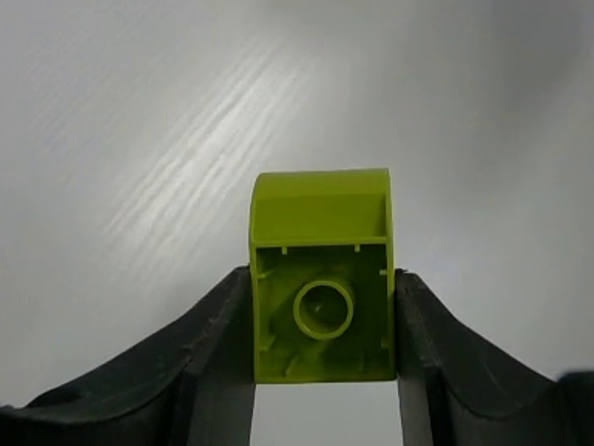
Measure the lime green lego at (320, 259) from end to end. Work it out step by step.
Physical span ≈ 4.6 cm
Edge pixels: (318, 173), (325, 381)
Span in the image = √((325 − 318)² + (381 − 173)²) = 208 px
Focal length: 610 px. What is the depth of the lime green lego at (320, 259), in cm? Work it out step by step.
Depth = focal length × physical span / span in the image = 610 × 4.6 / 208 = 13.5 cm
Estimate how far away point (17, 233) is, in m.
0.275
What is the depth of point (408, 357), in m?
0.108
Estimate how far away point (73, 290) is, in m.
0.280
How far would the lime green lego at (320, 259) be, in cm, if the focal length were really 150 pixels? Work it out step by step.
Depth = focal length × physical span / span in the image = 150 × 4.6 / 208 = 3.3 cm
